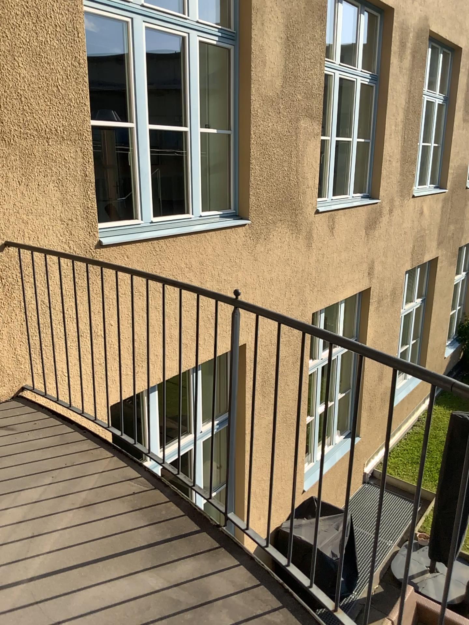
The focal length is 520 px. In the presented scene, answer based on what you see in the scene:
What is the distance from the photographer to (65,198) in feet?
11.4

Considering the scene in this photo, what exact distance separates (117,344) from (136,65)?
83.7 inches

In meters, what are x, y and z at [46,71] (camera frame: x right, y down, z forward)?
(-1.17, -1.48, 3.21)

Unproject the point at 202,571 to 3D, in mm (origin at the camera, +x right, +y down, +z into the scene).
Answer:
(-126, 1007, 2006)

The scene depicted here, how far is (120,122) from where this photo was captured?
4.00 m

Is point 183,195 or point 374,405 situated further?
point 183,195

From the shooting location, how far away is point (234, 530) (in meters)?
2.19

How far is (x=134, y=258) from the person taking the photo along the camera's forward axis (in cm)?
412

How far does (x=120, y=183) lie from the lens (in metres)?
4.14

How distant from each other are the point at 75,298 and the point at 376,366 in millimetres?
2697

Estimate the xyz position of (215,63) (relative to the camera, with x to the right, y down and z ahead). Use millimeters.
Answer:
(-183, -2205, 4633)

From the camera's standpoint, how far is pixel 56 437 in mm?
2932

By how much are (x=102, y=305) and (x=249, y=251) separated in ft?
5.31

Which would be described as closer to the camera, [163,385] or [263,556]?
[263,556]

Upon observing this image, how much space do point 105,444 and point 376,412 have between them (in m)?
1.83

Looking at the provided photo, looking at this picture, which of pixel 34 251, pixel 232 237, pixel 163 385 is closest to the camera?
pixel 163 385

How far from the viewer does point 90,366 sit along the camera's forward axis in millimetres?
3902

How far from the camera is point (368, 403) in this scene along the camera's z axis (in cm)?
152

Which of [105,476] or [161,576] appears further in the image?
[105,476]

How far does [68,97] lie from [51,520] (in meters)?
2.55

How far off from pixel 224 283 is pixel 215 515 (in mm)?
2801

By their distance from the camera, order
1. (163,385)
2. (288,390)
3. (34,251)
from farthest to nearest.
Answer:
1. (34,251)
2. (163,385)
3. (288,390)

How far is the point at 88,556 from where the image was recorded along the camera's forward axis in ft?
6.86
